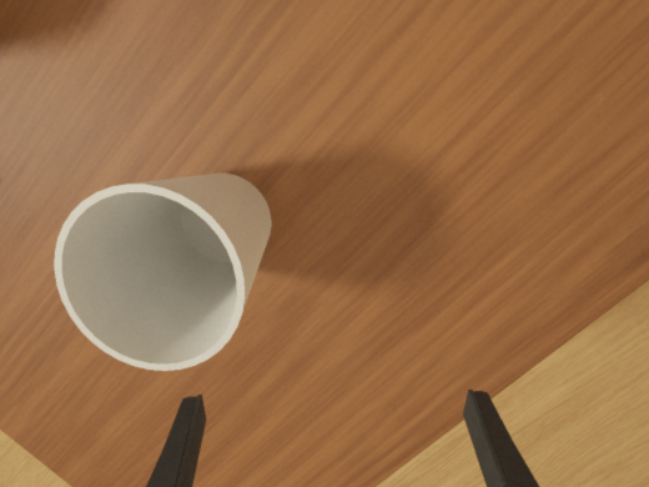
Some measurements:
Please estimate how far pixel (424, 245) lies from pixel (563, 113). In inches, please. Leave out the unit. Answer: 3.7
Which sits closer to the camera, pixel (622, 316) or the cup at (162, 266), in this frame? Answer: cup at (162, 266)
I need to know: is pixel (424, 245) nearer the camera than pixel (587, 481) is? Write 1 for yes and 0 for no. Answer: 1
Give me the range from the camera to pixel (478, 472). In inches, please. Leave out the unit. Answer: 45.7
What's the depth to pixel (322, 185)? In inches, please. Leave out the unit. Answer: 10.5
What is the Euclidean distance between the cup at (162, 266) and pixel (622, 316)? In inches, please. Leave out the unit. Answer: 40.4
